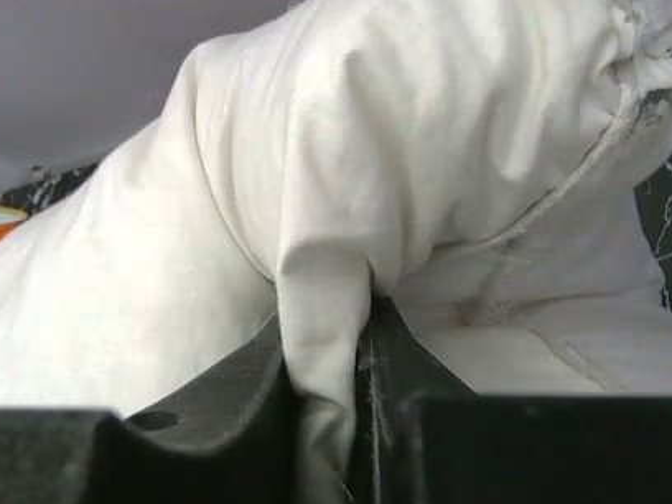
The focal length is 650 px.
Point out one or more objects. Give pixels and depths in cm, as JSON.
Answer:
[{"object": "white pillow", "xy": [419, 106], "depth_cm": 11.6}]

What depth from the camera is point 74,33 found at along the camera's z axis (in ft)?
2.030

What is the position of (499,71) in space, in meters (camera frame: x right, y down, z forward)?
(0.030, -0.033, 0.116)

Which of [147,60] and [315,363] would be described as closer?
[315,363]

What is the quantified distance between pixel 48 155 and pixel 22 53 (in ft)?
0.712

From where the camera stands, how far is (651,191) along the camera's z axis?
1.240 ft

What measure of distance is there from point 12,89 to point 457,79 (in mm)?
736

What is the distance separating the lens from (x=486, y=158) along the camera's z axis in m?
0.118

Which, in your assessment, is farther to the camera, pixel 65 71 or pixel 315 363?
pixel 65 71

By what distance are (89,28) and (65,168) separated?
0.885ft

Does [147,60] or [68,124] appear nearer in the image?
[147,60]

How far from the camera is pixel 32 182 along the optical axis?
0.870 metres

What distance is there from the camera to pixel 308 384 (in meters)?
0.099

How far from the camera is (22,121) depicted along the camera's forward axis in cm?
78.9

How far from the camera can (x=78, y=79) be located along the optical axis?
687 millimetres

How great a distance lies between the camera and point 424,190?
116 mm

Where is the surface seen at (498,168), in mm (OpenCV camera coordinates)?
(30, -15, 118)
